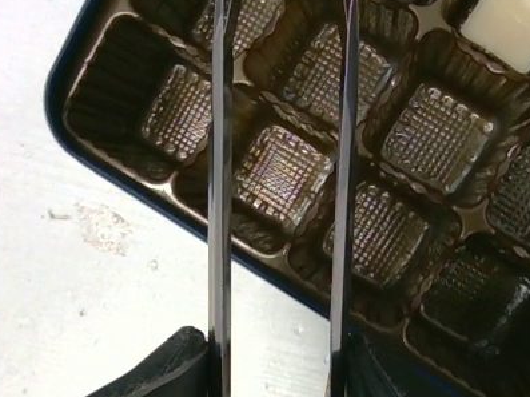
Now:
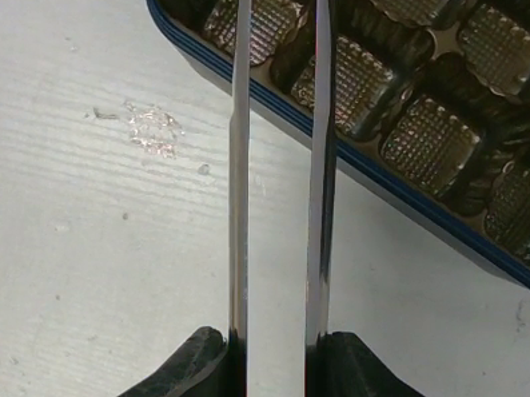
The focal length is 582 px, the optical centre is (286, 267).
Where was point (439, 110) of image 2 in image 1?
[384, 196]
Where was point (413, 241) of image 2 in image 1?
hidden
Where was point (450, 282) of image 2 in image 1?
hidden
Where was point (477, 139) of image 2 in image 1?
[426, 226]
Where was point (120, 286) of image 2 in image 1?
[81, 380]
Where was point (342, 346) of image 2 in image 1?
on the gripper
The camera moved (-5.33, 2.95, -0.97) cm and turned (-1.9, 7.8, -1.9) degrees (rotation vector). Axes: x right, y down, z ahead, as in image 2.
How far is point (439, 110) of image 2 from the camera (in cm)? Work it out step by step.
Same point in image 1: (384, 196)
Lens distortion: small
With the camera's turn undone = (384, 196) rotated by (1.9, -7.8, 1.9) degrees = (307, 179)
Parallax in x = 307 - 439 = -132 px
Pixels from centre = 307 - 286 = 21 px
Depth = (focal length · move right - pixels from centre · move ahead) / parallax = (582 · (-5.33) - 21 · (-0.97)) / (-132) = (-3102.06 - (-20.37)) / (-132) = -3081.69 / (-132) = 23.3 cm
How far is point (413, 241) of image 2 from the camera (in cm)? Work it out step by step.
Same point in image 1: hidden, so can't triangulate
Estimated depth ≈ 24.2 cm
